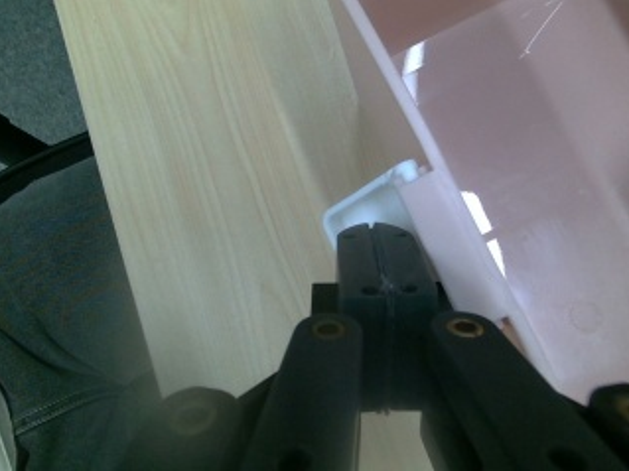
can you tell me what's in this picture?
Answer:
a dark gripper is at the edge of a pale pink plastic container on a light wood table, with a small white piece by its tips and someone's dark jeans at the left.
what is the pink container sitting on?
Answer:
a light wooden table
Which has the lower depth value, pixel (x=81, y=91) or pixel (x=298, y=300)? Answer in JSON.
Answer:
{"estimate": "pixel (x=298, y=300)"}
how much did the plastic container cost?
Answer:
there's no way to tell its price from the photo.
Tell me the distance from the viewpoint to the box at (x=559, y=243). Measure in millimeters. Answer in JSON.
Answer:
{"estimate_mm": 193}
